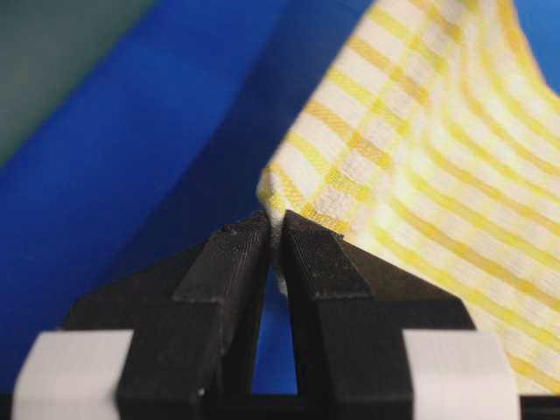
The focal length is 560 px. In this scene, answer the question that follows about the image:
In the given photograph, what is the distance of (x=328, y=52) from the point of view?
241mm

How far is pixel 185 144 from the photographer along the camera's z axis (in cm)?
21.8

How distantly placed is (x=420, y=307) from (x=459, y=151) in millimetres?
147

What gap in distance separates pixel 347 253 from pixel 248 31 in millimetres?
165

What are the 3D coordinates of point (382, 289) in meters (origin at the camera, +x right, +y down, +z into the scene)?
(0.017, 0.012, 0.086)

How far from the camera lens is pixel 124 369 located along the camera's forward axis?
0.07 meters

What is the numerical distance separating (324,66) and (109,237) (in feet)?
0.38

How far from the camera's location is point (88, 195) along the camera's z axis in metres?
0.21

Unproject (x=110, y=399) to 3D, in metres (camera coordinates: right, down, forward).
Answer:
(-0.018, 0.022, 0.064)

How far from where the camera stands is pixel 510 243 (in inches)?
7.80

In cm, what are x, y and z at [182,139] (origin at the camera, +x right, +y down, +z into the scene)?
(-3.5, -2.8, 21.9)

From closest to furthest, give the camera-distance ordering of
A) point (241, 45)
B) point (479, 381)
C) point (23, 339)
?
point (479, 381)
point (23, 339)
point (241, 45)

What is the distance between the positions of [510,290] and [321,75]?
0.11m

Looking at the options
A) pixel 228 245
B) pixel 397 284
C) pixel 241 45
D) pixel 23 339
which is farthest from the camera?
pixel 241 45

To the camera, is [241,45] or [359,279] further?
[241,45]

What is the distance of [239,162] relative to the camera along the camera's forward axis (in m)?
0.21

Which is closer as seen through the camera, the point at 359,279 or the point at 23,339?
the point at 359,279

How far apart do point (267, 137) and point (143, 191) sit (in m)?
0.05

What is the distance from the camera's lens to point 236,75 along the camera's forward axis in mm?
234

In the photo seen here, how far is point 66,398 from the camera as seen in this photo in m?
0.06

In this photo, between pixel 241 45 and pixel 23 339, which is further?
pixel 241 45

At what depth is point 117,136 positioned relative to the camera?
0.714ft

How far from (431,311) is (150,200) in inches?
5.82
